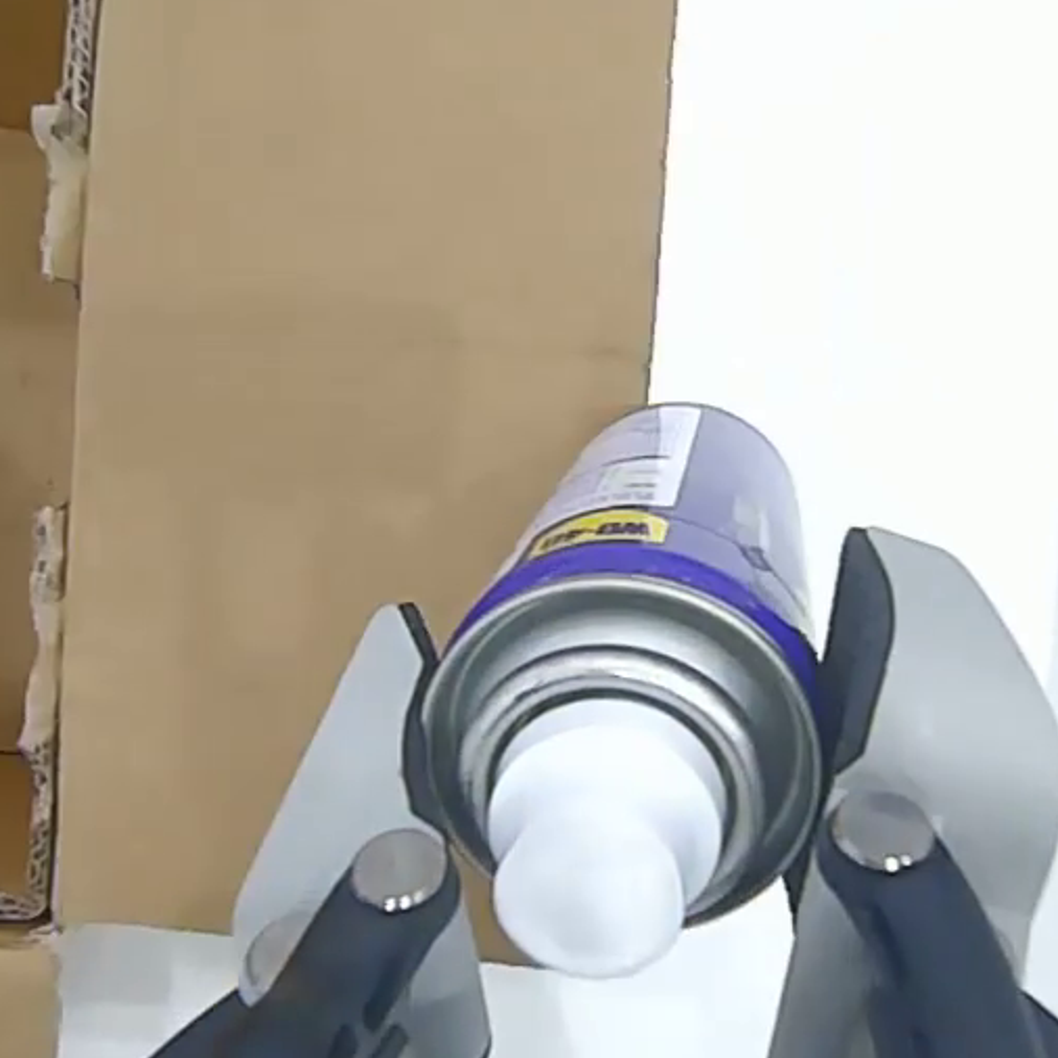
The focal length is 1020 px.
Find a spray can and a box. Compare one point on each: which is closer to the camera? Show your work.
Spray can: at (619, 718), depth: about 9.4 cm
Box: at (239, 358), depth: about 21.4 cm
Comparison: 9.4 < 21.4
Closer: spray can
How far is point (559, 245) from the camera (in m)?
0.220
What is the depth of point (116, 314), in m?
0.211
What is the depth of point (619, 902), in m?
0.086
